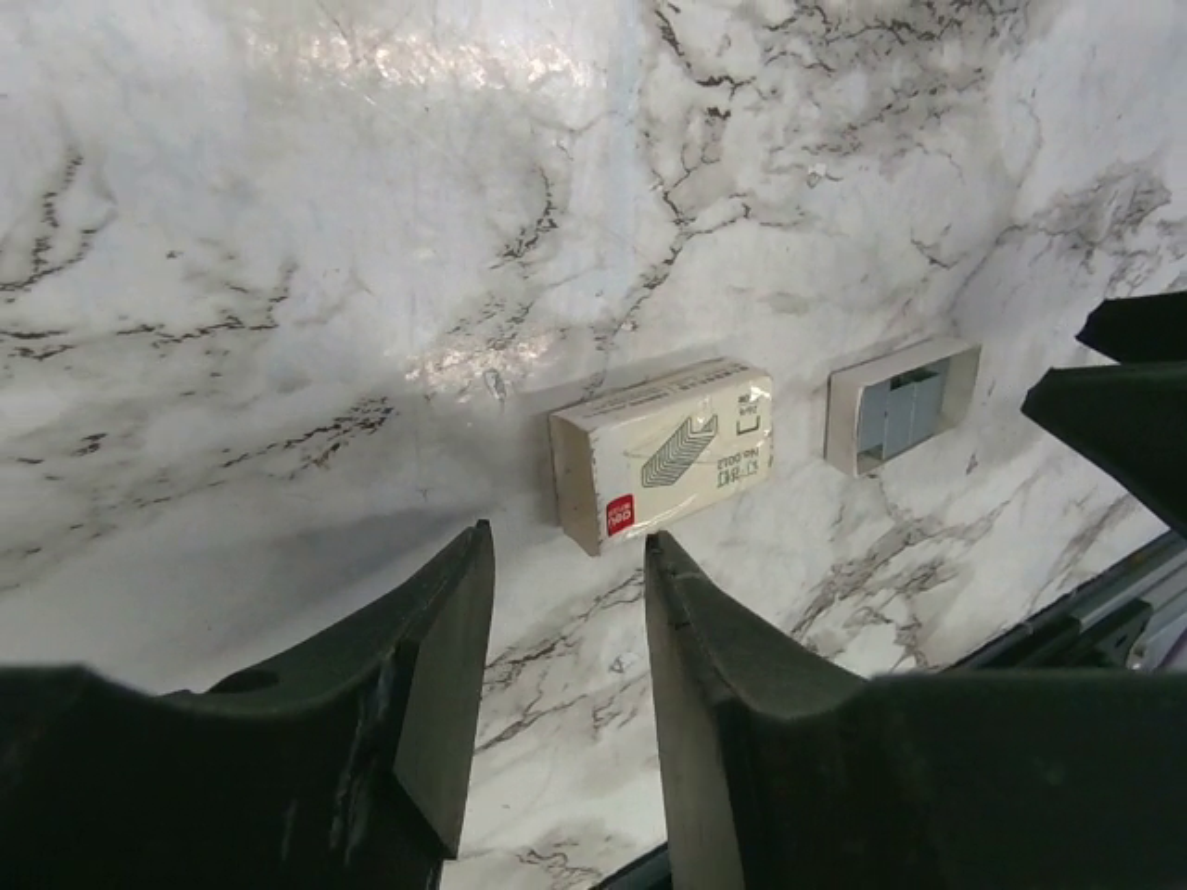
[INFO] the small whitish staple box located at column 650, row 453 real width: 0.033 m
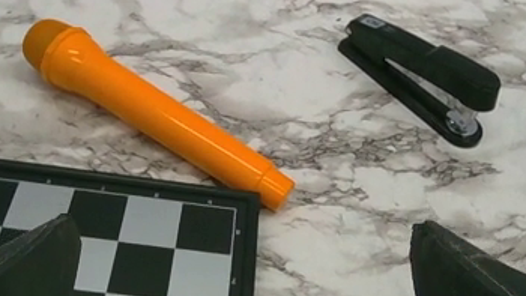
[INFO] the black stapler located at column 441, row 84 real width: 0.057 m
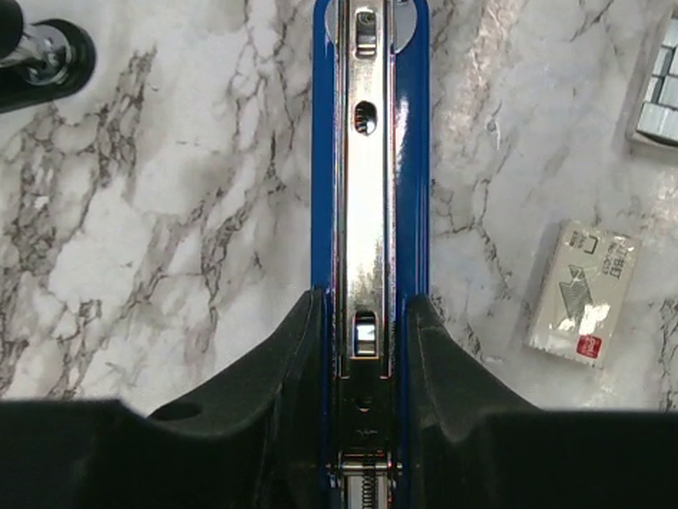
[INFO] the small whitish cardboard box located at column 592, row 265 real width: 0.031 m
